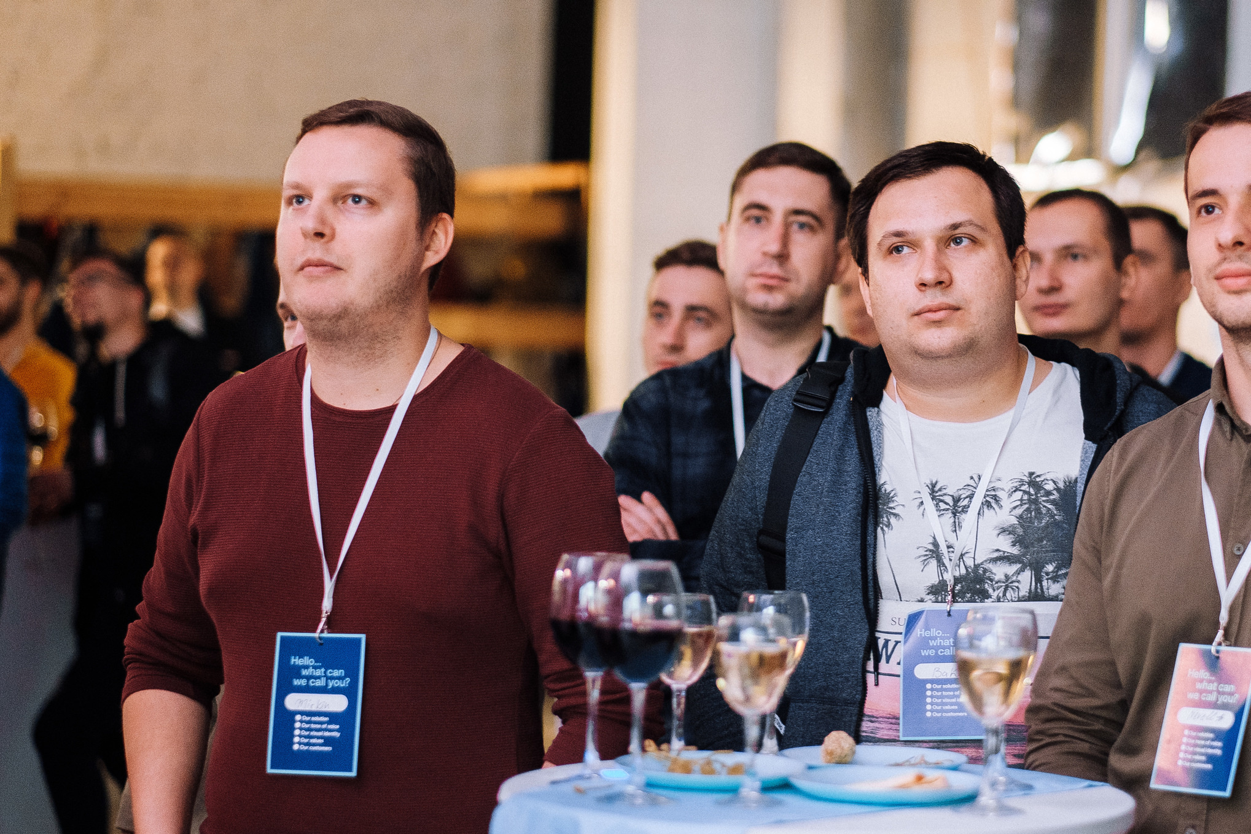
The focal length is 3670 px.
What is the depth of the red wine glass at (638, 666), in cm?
346.9
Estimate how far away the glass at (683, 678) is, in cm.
367.4
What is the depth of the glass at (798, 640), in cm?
373.9
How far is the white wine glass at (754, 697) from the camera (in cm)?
347.4
